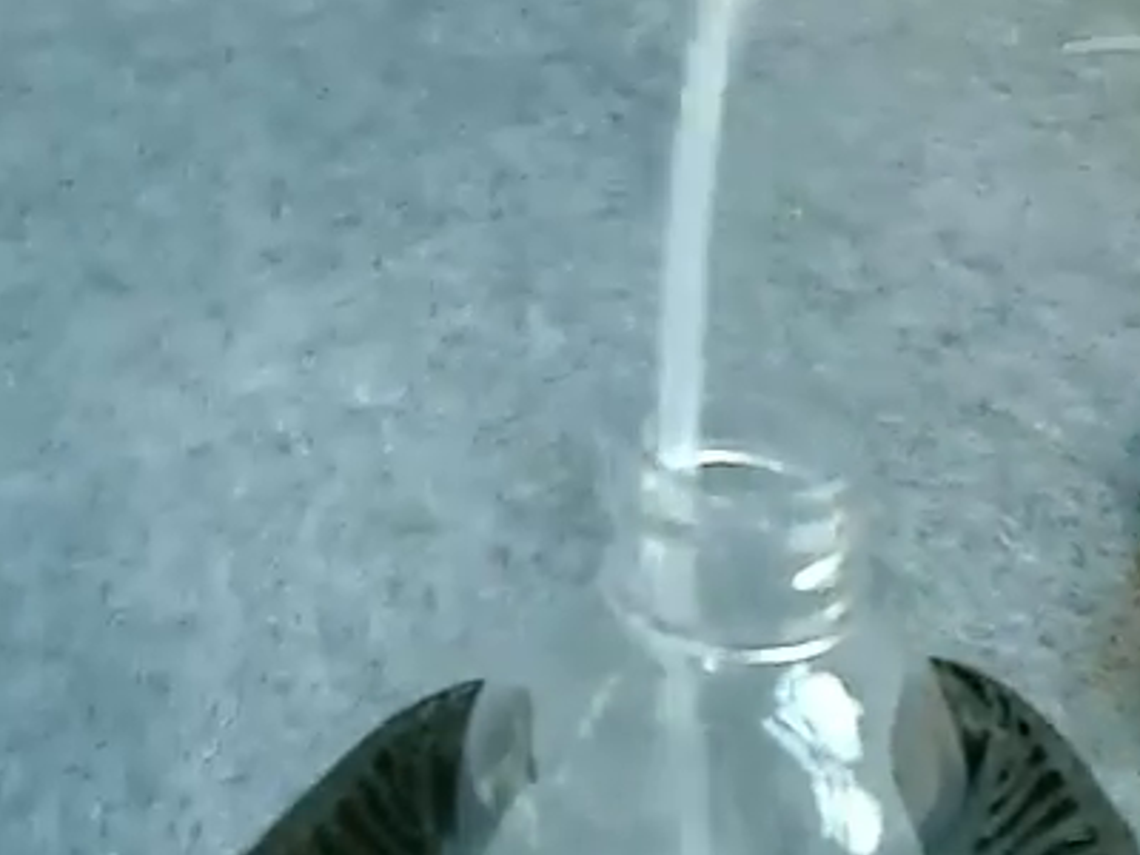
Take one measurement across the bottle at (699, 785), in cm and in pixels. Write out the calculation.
True size ≈ 4.3 cm
Opposite edges: (463, 785), (961, 785)
Apparent size = 961 − 463 = 498 px
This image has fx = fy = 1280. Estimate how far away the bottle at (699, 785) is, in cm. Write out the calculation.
Depth = focal length × true size / apparent size = 1280 × 4.3 / 498 = 11.1 cm
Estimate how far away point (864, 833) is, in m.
0.12
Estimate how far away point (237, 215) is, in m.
0.31
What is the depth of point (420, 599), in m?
0.25
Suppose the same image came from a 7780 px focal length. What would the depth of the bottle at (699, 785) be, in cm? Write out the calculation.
Depth = focal length × true size / apparent size = 7780 × 4.3 / 498 = 67.2 cm
